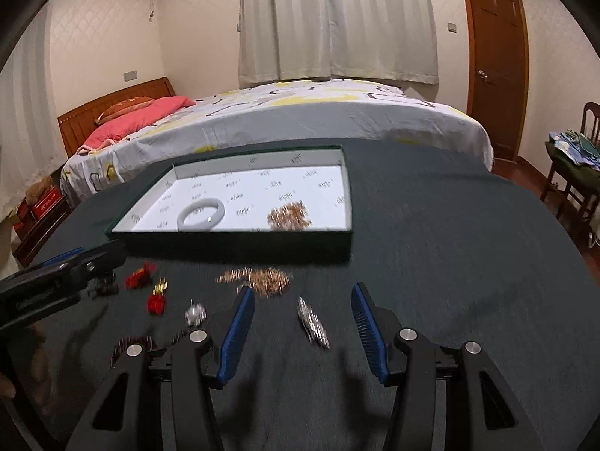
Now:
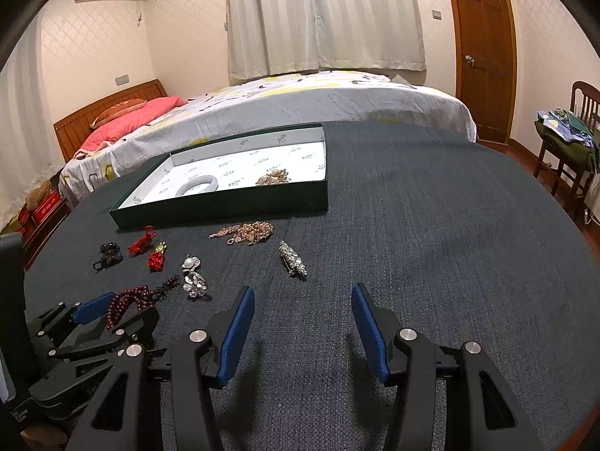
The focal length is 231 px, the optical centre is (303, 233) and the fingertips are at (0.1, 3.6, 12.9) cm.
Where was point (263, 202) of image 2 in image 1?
[278, 244]
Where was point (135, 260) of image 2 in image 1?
[132, 295]
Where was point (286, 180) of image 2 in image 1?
[303, 218]
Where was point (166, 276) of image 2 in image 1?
[167, 324]
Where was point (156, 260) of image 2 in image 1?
[156, 303]
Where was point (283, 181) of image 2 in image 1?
[300, 218]
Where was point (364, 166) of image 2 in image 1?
[387, 202]
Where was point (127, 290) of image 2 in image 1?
[127, 337]
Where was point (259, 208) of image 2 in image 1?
[273, 249]
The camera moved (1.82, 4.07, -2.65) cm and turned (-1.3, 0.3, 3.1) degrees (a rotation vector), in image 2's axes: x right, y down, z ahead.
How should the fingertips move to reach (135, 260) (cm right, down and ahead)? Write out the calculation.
Match in image 1: (132, 295)
Lens distortion: too large to triangulate
Depth: about 21.9 cm
Right of the camera: about -19.9 cm
Down from the camera: about 3.1 cm
Offset = (right, down, depth) - fingertips = (-19.9, 3.1, 21.9) - (0.1, 3.6, 12.9) = (-20.0, -0.5, 9.0) cm
Between the fingers? no
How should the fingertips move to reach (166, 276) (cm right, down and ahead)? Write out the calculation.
Match in image 1: (167, 324)
Lens distortion: too large to triangulate
Depth: about 19.5 cm
Right of the camera: about -13.5 cm
Down from the camera: about 4.2 cm
Offset = (right, down, depth) - fingertips = (-13.5, 4.2, 19.5) - (0.1, 3.6, 12.9) = (-13.6, 0.6, 6.6) cm
Between the fingers? no
